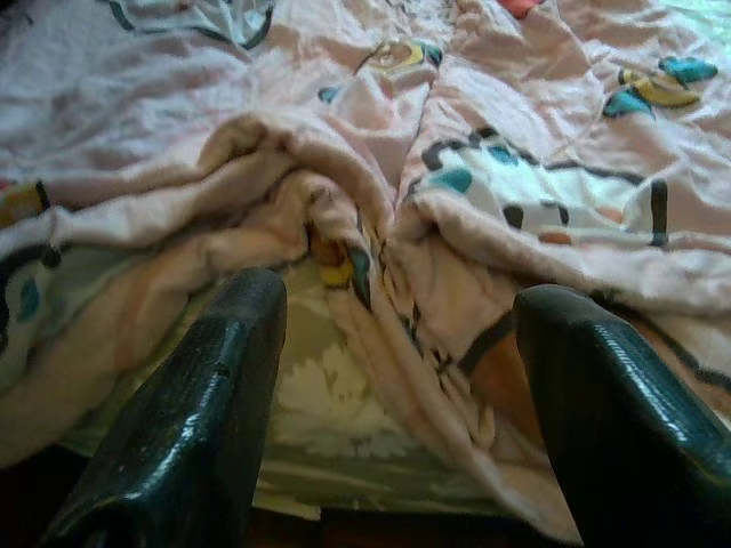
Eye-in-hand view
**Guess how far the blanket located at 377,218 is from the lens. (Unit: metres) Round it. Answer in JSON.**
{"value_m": 0.28}

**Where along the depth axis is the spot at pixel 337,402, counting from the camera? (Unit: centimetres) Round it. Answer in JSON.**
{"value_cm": 30}

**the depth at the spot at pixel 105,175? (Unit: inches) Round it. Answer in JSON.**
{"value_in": 12}

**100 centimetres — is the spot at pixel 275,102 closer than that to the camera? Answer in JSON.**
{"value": true}

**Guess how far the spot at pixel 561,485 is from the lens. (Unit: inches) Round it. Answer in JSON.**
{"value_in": 3}

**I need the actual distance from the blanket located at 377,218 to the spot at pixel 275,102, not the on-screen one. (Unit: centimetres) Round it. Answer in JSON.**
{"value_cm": 20}

